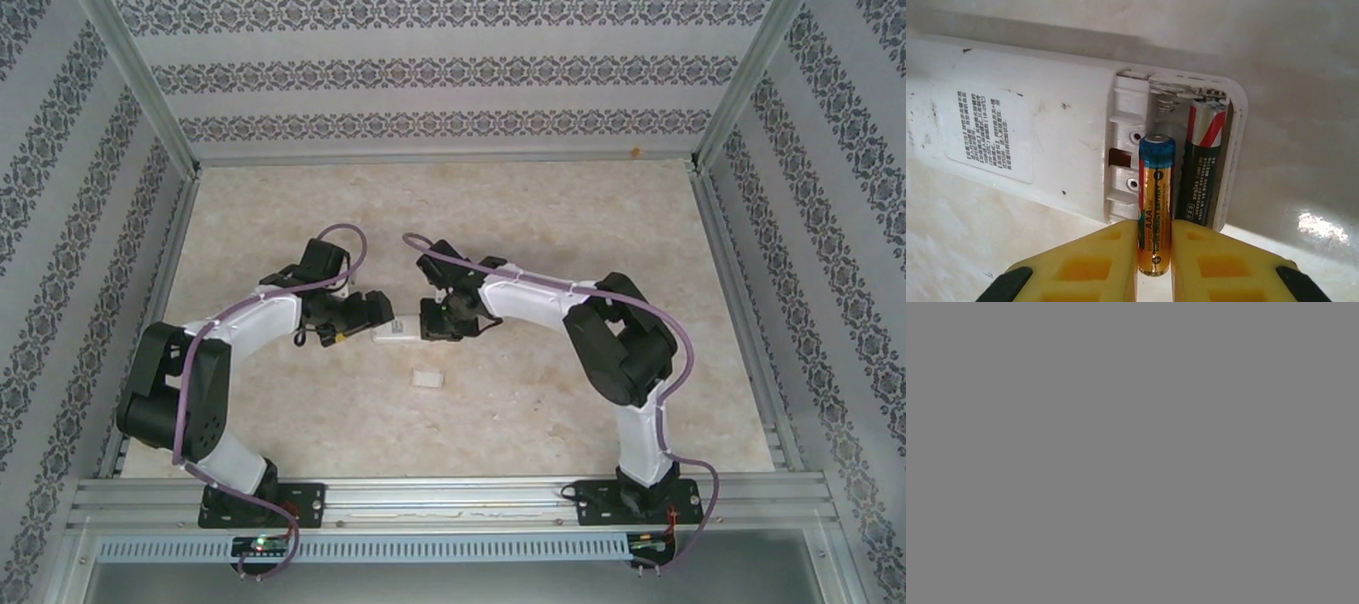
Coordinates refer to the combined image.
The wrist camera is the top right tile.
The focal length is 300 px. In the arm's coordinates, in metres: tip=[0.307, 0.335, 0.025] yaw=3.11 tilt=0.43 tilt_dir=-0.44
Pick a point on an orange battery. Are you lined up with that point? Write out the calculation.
Orange battery: pixel (1157, 202)
Where the gripper would land: (1154, 234)
Error right in the picture ~ 0.003 m
Error up in the picture ~ 0.015 m
Picture right, in the arm's axes = (cos(yaw), sin(yaw)) = (cos(3.11), sin(3.11)) = (-1.000, 0.032)
Picture up, in the arm's axes = (-sin(yaw), cos(yaw)) = (-0.032, -1.000)
Move = error right * picture right + error up * picture up = 0.003 * (-1.000, 0.032) + 0.015 * (-0.032, -1.000) = (-0.003, -0.015) m
Goal = tip + move = (0.307, 0.335) + (-0.003, -0.015) = (0.304, 0.320) m
Distance to move = sqrt((-0.003)**2 + (-0.015)**2) = 0.015 m
Lined up (within 0.02 m)? 0.015 < 0.02, so yes
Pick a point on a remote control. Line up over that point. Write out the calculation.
Remote control: pixel (1023, 132)
Where the gripper would land: (1154, 234)
Error right in the picture ~ -0.043 m
Error up in the picture ~ 0.030 m
Picture right, in the arm's axes = (cos(yaw), sin(yaw)) = (cos(3.11), sin(3.11)) = (-1.000, 0.032)
Picture up, in the arm's axes = (-sin(yaw), cos(yaw)) = (-0.032, -1.000)
Move = error right * picture right + error up * picture up = -0.043 * (-1.000, 0.032) + 0.030 * (-0.032, -1.000) = (0.042, -0.031) m
Goal = tip + move = (0.307, 0.335) + (0.042, -0.031) = (0.349, 0.304) m
Distance to move = sqrt(0.042**2 + (-0.031)**2) = 0.052 m
Lined up already (within 0.02 m)? 0.052 >= 0.02, so no
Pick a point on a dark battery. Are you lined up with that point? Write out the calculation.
Dark battery: pixel (1203, 164)
Where the gripper would land: (1154, 234)
Error right in the picture ~ 0.014 m
Error up in the picture ~ 0.025 m
Picture right, in the arm's axes = (cos(yaw), sin(yaw)) = (cos(3.11), sin(3.11)) = (-1.000, 0.032)
Picture up, in the arm's axes = (-sin(yaw), cos(yaw)) = (-0.032, -1.000)
Move = error right * picture right + error up * picture up = 0.014 * (-1.000, 0.032) + 0.025 * (-0.032, -1.000) = (-0.015, -0.025) m
Goal = tip + move = (0.307, 0.335) + (-0.015, -0.025) = (0.292, 0.310) m
Distance to move = sqrt((-0.015)**2 + (-0.025)**2) = 0.029 m
Lined up (within 0.02 m)? 0.029 >= 0.02, so no
